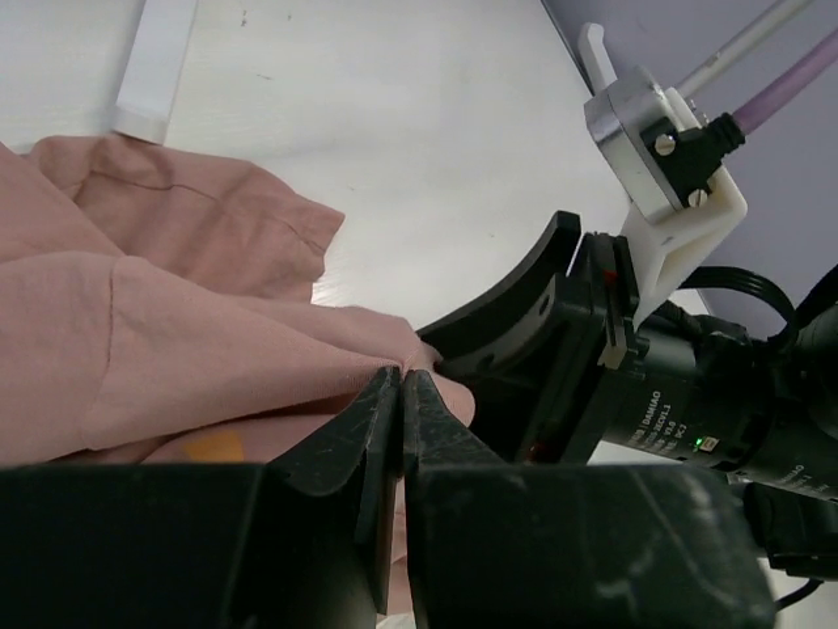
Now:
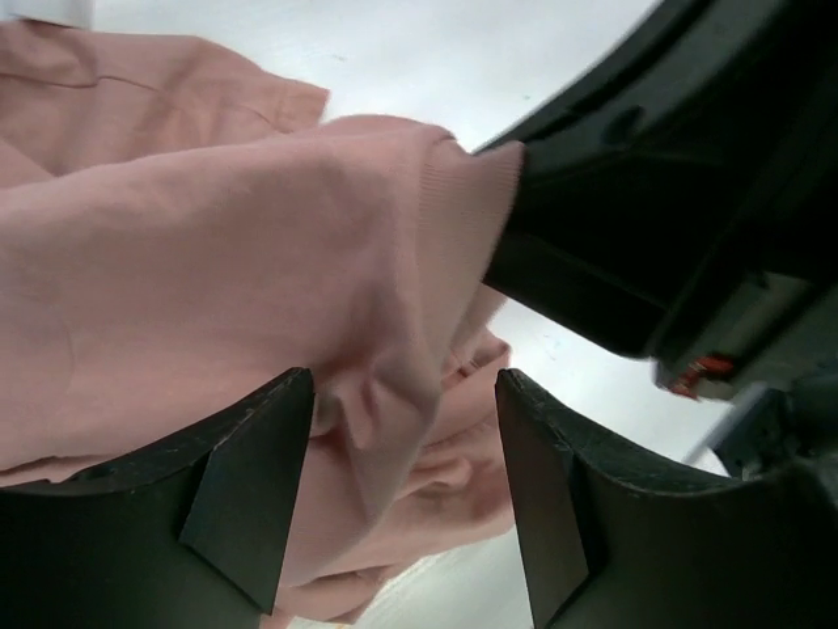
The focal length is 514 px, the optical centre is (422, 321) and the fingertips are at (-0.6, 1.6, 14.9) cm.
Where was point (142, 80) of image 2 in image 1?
[206, 191]
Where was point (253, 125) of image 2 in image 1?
[285, 235]
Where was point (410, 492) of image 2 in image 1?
[397, 558]
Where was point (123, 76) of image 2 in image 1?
[193, 186]
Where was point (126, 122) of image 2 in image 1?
[190, 222]
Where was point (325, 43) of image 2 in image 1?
[343, 176]
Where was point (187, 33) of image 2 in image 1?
[243, 158]
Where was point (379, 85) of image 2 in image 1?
[382, 214]
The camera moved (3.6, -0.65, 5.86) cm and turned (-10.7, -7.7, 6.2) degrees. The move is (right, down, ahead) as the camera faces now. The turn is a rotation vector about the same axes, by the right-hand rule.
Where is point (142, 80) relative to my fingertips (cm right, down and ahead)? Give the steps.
In image 1: (206, 191)
Lens distortion: small
With the camera's turn undone = (206, 191) rotated by (10.7, 7.7, -6.2) degrees = (255, 113)
Shift in x = 255 − 142 = 113 px
Pixels from centre = 255 − 422 = -167 px
Depth = (focal length × move right − pixels from centre × move ahead) / shift = (514 × 3.6 − (-167) × 5.86) / 113 = (1850.4 − (-978.62)) / 113 = 2829.02 / 113 = 25.0 cm
Right of the camera ≈ -13.9 cm
Down from the camera ≈ -11.9 cm
Offset = (right, down, depth) − fingertips = (-13.9, -11.9, 25.0) − (-0.6, 1.6, 14.9) = (-13.3, -13.5, 10.1) cm
Between the fingers? no
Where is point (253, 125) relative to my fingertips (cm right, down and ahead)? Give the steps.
In image 1: (285, 235)
Lens distortion: small
With the camera's turn undone = (285, 235) rotated by (10.7, 7.7, -6.2) degrees = (338, 148)
Shift in x = 338 − 253 = 85 px
Pixels from centre = 338 − 422 = -84 px
Depth = (focal length × move right − pixels from centre × move ahead) / shift = (514 × 3.6 − (-84) × 5.86) / 85 = (1850.4 − (-492.24)) / 85 = 2342.64 / 85 = 27.6 cm
Right of the camera ≈ -9.2 cm
Down from the camera ≈ -10.6 cm
Offset = (right, down, depth) − fingertips = (-9.2, -10.6, 27.6) − (-0.6, 1.6, 14.9) = (-8.6, -12.2, 12.7) cm
Between the fingers? no
